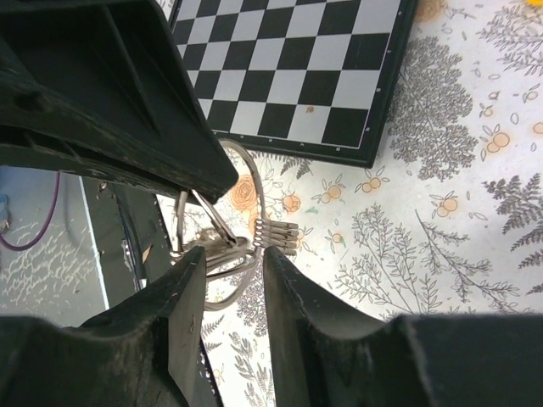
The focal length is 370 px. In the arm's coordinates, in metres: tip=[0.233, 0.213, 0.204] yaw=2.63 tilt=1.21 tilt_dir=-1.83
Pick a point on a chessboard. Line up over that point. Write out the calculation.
Chessboard: at (291, 61)
Where the gripper would land: (366, 279)
Error right in the picture ~ -0.047 m
Error up in the picture ~ 0.217 m
Picture right, in the arm's axes = (cos(yaw), sin(yaw)) = (cos(2.63), sin(2.63)) = (-0.872, 0.490)
Picture up, in the arm's axes = (-sin(yaw), cos(yaw)) = (-0.490, -0.872)
Move = error right * picture right + error up * picture up = -0.047 * (-0.872, 0.490) + 0.217 * (-0.490, -0.872) = (-0.065, -0.212) m
Goal = tip + move = (0.233, 0.213) + (-0.065, -0.212) = (0.168, 0.001) m
Distance to move = sqrt((-0.065)**2 + (-0.212)**2) = 0.222 m
Lined up before moving (within 0.02 m)? 0.222 >= 0.02, so no
